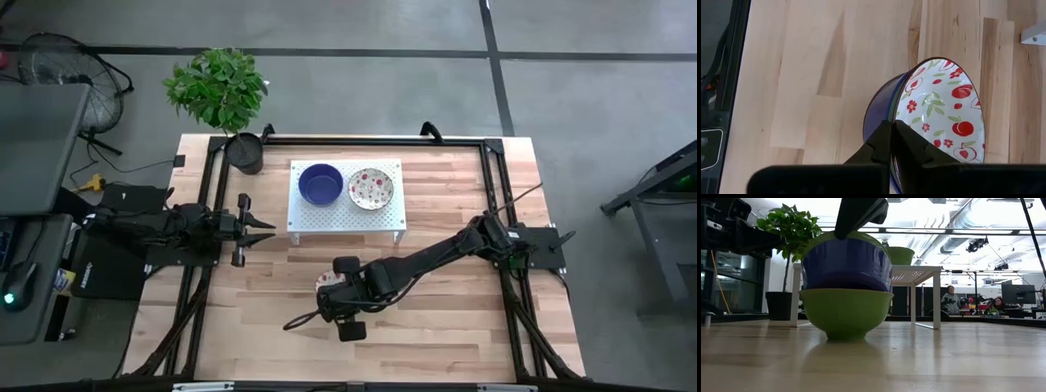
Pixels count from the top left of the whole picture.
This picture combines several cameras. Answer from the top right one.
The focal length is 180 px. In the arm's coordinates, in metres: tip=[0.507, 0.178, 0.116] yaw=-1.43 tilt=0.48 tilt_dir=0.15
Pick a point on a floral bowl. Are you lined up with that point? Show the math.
Floral bowl: pixel (941, 116)
Going straight down, the gripper lands at: (885, 122)
Error right in the picture ≈ 0.043 m
Error up in the picture ≈ 0.007 m
Picture right, in the arm's axes = (cos(yaw), sin(yaw)) = (cos(-1.43), sin(-1.43)) = (0.140, -0.990)
Picture up, in the arm's axes = (-sin(yaw), cos(yaw)) = (0.990, 0.140)
Move = error right × picture right + error up × picture up = 0.043 × (0.140, -0.990) + 0.007 × (0.990, 0.140) = (0.013, -0.042) m
Target = tip + move = (0.507, 0.178) + (0.013, -0.042) = (0.520, 0.136) m
Distance to move = √(0.013² + (-0.042)²) = 0.044 m
Lined up (within 0.02 m)? 0.044 ≥ 0.02, so no
